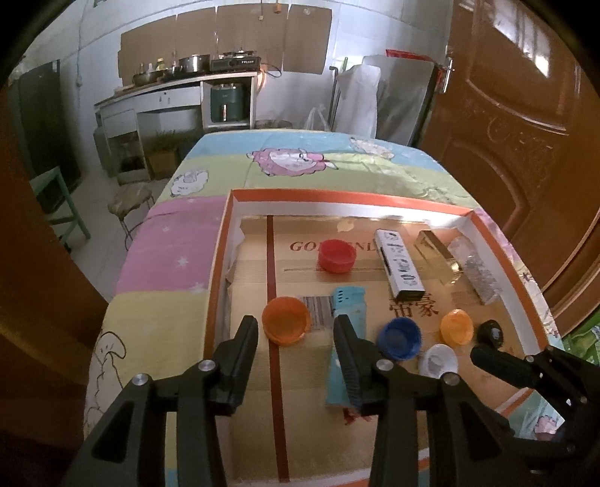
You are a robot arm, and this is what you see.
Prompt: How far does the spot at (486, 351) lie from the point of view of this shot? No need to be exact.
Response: 4 inches

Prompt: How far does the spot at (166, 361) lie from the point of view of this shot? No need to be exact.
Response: 5 inches

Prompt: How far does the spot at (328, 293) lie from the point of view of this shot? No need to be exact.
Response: 7 inches

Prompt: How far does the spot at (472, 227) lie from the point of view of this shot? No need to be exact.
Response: 9 inches

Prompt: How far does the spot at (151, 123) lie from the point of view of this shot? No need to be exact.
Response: 48 inches

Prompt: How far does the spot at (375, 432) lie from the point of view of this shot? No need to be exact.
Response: 4 inches

